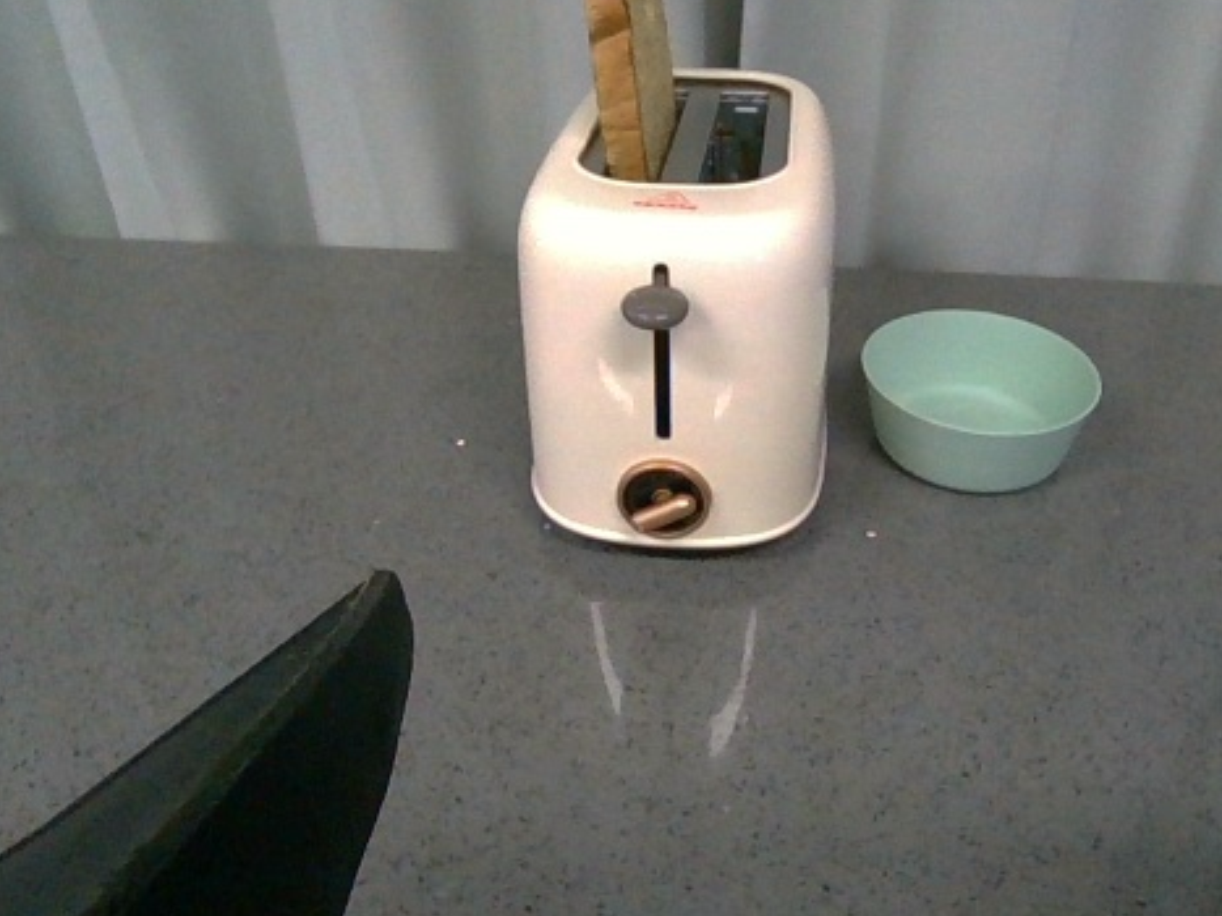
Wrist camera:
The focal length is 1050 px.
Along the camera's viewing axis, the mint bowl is 58.4 cm out.
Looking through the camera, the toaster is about 37.8 cm away.
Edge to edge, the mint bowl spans 11.4 cm.
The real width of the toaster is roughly 12.1 cm.
